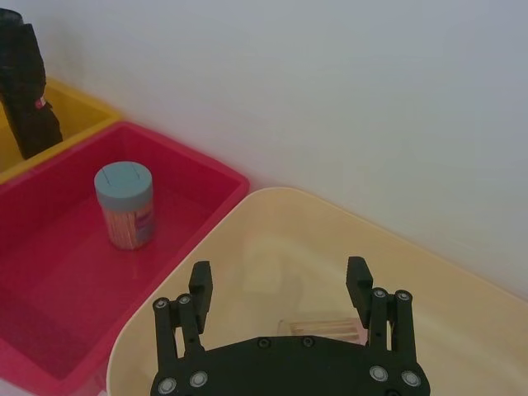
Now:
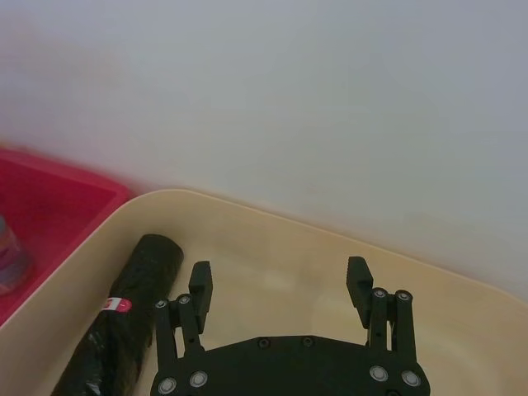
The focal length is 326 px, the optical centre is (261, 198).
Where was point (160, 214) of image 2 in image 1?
[272, 207]
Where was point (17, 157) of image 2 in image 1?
[156, 136]
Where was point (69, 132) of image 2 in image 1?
[210, 124]
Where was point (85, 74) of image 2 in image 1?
[252, 82]
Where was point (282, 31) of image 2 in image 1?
[445, 83]
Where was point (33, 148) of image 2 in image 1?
[166, 131]
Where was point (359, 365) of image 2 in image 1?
on the gripper
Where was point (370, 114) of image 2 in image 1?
[496, 158]
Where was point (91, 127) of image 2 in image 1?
[234, 124]
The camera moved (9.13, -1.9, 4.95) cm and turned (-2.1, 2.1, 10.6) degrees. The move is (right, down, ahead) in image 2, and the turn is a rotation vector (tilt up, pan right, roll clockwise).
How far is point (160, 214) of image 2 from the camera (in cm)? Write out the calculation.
In image 1: (272, 207)
Lens distortion: small
With the camera's turn undone = (272, 207) rotated by (2.1, -2.1, -10.6) degrees = (260, 194)
Disparity in x = 260 - 160 = 100 px
Pixels from centre = 260 - 261 = -1 px
Depth = (focal length × move right - pixels from centre × move ahead) / disparity = (326 × 9.13 - (-1) × 4.95) / 100 = (2976.38 - (-4.95)) / 100 = 2981.33 / 100 = 29.8 cm
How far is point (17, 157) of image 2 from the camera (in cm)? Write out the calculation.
In image 1: (156, 136)
Lens distortion: small
With the camera's turn undone = (156, 136) rotated by (2.1, -2.1, -10.6) degrees = (131, 145)
Disparity in x = 131 - 17 = 114 px
Pixels from centre = 131 - 261 = -130 px
Depth = (focal length × move right - pixels from centre × move ahead) / disparity = (326 × 9.13 - (-130) × 4.95) / 114 = (2976.38 - (-643.5)) / 114 = 3619.88 / 114 = 31.8 cm
